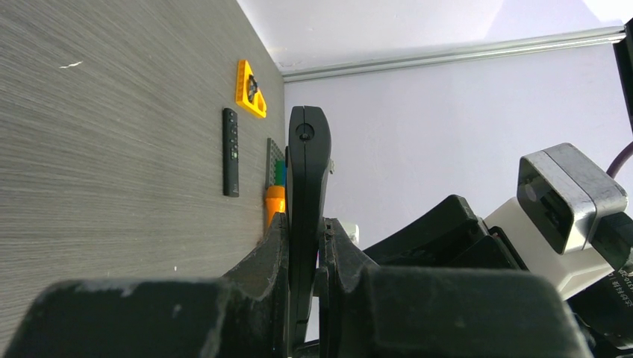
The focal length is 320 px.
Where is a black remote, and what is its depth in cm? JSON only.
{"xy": [229, 115], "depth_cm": 55.3}
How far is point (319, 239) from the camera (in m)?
0.11
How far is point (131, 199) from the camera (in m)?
0.33
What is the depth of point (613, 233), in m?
0.14
